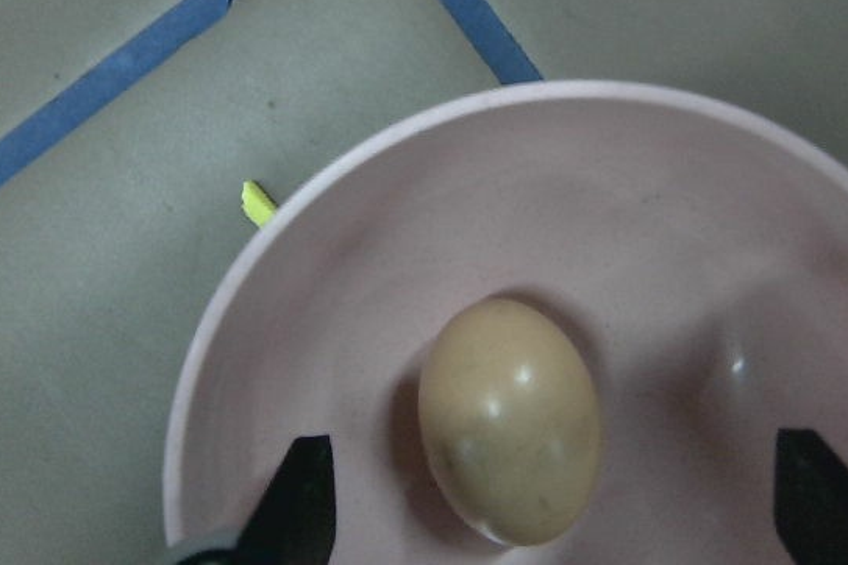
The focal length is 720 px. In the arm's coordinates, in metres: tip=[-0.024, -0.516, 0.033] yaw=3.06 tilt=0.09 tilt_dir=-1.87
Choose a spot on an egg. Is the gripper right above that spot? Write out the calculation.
Egg: at (508, 439)
Where the gripper would land: (548, 449)
Error right in the picture ≈ -0.009 m
Error up in the picture ≈ 0.002 m
Picture right, in the arm's axes = (cos(yaw), sin(yaw)) = (cos(3.06), sin(3.06)) = (-0.997, 0.082)
Picture up, in the arm's axes = (-sin(yaw), cos(yaw)) = (-0.082, -0.997)
Move = error right * picture right + error up * picture up = -0.009 * (-0.997, 0.082) + 0.002 * (-0.082, -0.997) = (0.009, -0.003) m
New position = tip + move = (-0.024, -0.516) + (0.009, -0.003) = (-0.015, -0.519) m
Length of the move = sqrt(0.009^2 + (-0.003)^2) = 0.009 m
Lined up (within 0.02 m)? 0.009 < 0.02, so yes
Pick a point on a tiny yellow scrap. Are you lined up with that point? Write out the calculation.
Tiny yellow scrap: at (261, 202)
Where the gripper would land: (548, 449)
Error right in the picture ≈ -0.074 m
Error up in the picture ≈ 0.055 m
Picture right, in the arm's axes = (cos(yaw), sin(yaw)) = (cos(3.06), sin(3.06)) = (-0.997, 0.082)
Picture up, in the arm's axes = (-sin(yaw), cos(yaw)) = (-0.082, -0.997)
Move = error right * picture right + error up * picture up = -0.074 * (-0.997, 0.082) + 0.055 * (-0.082, -0.997) = (0.069, -0.061) m
New position = tip + move = (-0.024, -0.516) + (0.069, -0.061) = (0.045, -0.577) m
Length of the move = sqrt(0.069^2 + (-0.061)^2) = 0.092 m
Lined up (within 0.02 m)? 0.092 >= 0.02, so no
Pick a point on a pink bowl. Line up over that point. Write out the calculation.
Pink bowl: at (692, 205)
Where the gripper would land: (548, 449)
Error right in the picture ≈ 0.033 m
Error up in the picture ≈ 0.054 m
Picture right, in the arm's axes = (cos(yaw), sin(yaw)) = (cos(3.06), sin(3.06)) = (-0.997, 0.082)
Picture up, in the arm's axes = (-sin(yaw), cos(yaw)) = (-0.082, -0.997)
Move = error right * picture right + error up * picture up = 0.033 * (-0.997, 0.082) + 0.054 * (-0.082, -0.997) = (-0.037, -0.051) m
New position = tip + move = (-0.024, -0.516) + (-0.037, -0.051) = (-0.061, -0.567) m
Length of the move = sqrt((-0.037)^2 + (-0.051)^2) = 0.063 m
Lined up before moving (within 0.02 m)? 0.063 >= 0.02, so no
